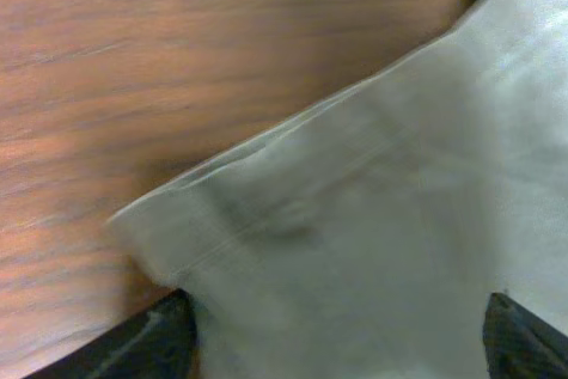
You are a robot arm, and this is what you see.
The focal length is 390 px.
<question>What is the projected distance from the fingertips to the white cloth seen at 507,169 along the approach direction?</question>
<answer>4.4 cm</answer>
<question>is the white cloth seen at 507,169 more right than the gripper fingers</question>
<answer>yes</answer>
